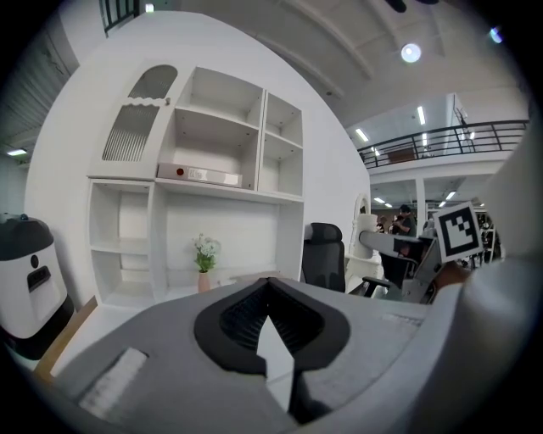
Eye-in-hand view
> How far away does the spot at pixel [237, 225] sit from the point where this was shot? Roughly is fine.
781 millimetres.
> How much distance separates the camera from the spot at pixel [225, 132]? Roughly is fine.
584 millimetres.
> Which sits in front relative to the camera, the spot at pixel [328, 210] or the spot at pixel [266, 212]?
The spot at pixel [266, 212].
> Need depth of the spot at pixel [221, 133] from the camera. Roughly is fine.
589 millimetres.
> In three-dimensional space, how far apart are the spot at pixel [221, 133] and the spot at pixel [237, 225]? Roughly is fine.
542 millimetres.
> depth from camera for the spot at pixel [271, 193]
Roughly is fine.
610 millimetres.
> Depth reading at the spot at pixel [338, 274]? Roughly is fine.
1044 millimetres.
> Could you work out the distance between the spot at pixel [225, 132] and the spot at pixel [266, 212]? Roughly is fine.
555 millimetres.
